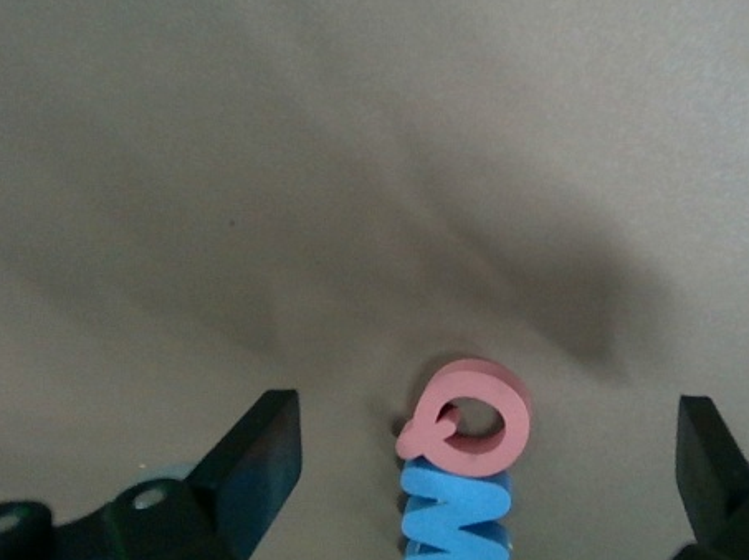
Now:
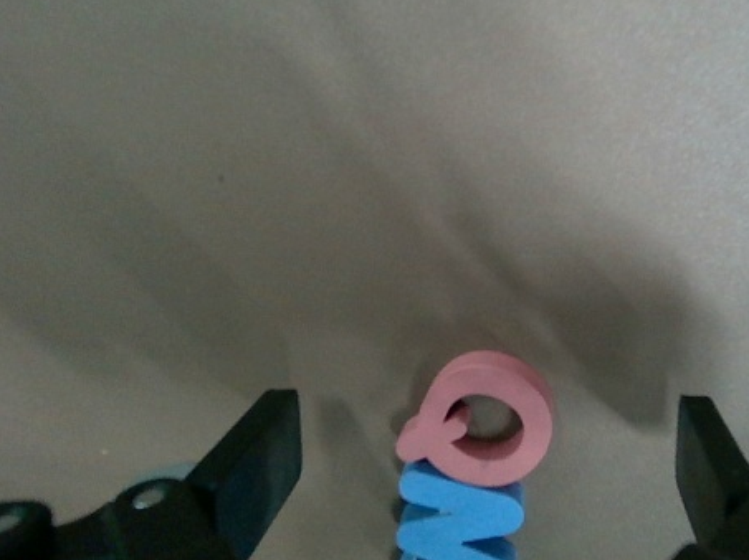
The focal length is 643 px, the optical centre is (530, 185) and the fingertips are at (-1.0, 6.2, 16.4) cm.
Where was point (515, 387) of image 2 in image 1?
[496, 389]
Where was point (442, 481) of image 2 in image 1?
[438, 474]
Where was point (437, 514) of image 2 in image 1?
[435, 504]
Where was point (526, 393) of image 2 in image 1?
[506, 394]
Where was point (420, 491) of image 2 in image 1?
[420, 484]
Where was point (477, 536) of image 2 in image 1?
[471, 521]
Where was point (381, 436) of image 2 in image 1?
[379, 431]
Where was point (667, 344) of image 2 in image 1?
[626, 325]
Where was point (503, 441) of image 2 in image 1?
[489, 437]
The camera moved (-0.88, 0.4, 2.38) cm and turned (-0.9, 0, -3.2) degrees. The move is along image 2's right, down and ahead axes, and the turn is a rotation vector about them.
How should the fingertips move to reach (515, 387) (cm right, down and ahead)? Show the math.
In image 1: (496, 389)
Lens distortion: small
Without the rotation = (496, 389) rotated by (0.9, 0, 3.2) degrees = (485, 376)
Parallax in x = 485 - 515 = -30 px
Pixels from centre = 485 - 530 = -45 px
Depth = (focal length × move right - pixels from centre × move ahead) / parallax = (643 × (-0.88) - (-45) × 2.38) / (-30) = (-565.84 - (-107.1)) / (-30) = -458.74 / (-30) = 15.3 cm
Right of the camera = (x - centre x) × depth / focal length = (515 - 530) × 15.3 / 643 = -0.4 cm
Down from the camera = (y - centre y) × depth / focal length = (387 - 185) × 15.3 / 643 = 4.8 cm
Offset = (right, down, depth) - fingertips = (-0.4, 4.8, 15.3) - (-1.0, 6.2, 16.4) = (0.6, -1.4, -1.1) cm
Between the fingers? maybe
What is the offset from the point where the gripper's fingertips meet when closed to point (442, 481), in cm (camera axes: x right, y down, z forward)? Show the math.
In image 1: (438, 474)
Lens distortion: small
Without the rotation = (438, 474) rotated by (0.9, 0, 3.2) degrees = (423, 456)
Parallax in y = 456 - 481 = -25 px
Pixels from centre = 456 - 185 = 271 px
Depth = (focal length × move down - pixels from centre × move ahead) / parallax = (643 × 0.4 - 271 × 2.38) / (-25) = (257.2 - 644.98) / (-25) = -387.78 / (-25) = 15.5 cm
Right of the camera = (x - centre x) × depth / focal length = (442 - 530) × 15.5 / 643 = -2.1 cm
Down from the camera = (y - centre y) × depth / focal length = (481 - 185) × 15.5 / 643 = 7.1 cm
Offset = (right, down, depth) - fingertips = (-2.1, 7.1, 15.5) - (-1.0, 6.2, 16.4) = (-1.1, 0.9, -0.9) cm
Between the fingers? yes
